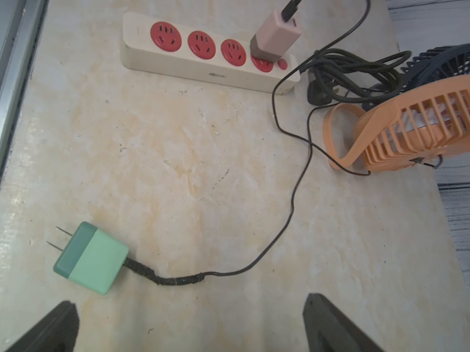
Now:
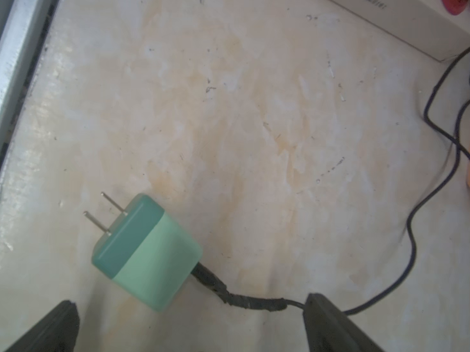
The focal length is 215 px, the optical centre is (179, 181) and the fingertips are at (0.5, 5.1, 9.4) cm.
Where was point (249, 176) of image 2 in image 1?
[161, 196]
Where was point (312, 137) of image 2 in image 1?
[201, 162]
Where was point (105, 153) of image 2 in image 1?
[57, 204]
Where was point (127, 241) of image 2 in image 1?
[75, 251]
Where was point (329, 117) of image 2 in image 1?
[210, 146]
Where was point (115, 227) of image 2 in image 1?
[66, 246]
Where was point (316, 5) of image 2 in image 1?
[184, 85]
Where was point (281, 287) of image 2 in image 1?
[204, 267]
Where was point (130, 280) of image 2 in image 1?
[80, 276]
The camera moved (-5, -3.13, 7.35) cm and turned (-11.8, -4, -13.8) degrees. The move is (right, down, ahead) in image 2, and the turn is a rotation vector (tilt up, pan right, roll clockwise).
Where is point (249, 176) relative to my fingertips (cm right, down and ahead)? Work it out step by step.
Match in image 1: (161, 196)
Lens distortion: small
With the camera's turn undone = (161, 196) rotated by (11.8, 4, 13.8) degrees = (178, 149)
Parallax in x = 178 - 249 = -71 px
Pixels from centre = 178 - 179 = -1 px
Depth = (focal length * move right - pixels from centre * move ahead) / parallax = (215 * (-5) - (-1) * 7.35) / (-71) = (-1075 - (-7.35)) / (-71) = -1067.65 / (-71) = 15.0 cm
Right of the camera = (x - centre x) * depth / focal length = (249 - 179) * 15.0 / 215 = 4.9 cm
Down from the camera = (y - centre y) * depth / focal length = (176 - 181) * 15.0 / 215 = -0.3 cm
From the fingertips = (right, down, depth) - fingertips = (4.9, -0.3, 15.0) - (0.5, 5.1, 9.4) = (4.4, -5.4, 5.6) cm
If I closed now, would that point be between the fingertips? no
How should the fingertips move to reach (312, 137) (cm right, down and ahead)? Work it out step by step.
Match in image 1: (201, 162)
Lens distortion: small
With the camera's turn undone = (201, 162) rotated by (11.8, 4, 13.8) degrees = (227, 124)
Parallax in x = 227 - 312 = -85 px
Pixels from centre = 227 - 179 = 48 px
Depth = (focal length * move right - pixels from centre * move ahead) / parallax = (215 * (-5) - 48 * 7.35) / (-85) = (-1075 - 352.8) / (-85) = -1427.8 / (-85) = 16.8 cm
Right of the camera: about 10.4 cm
Down from the camera: about -3.2 cm
From the fingertips = (right, down, depth) - fingertips = (10.4, -3.2, 16.8) - (0.5, 5.1, 9.4) = (9.9, -8.3, 7.4) cm
If I closed now, would that point be between the fingertips? no
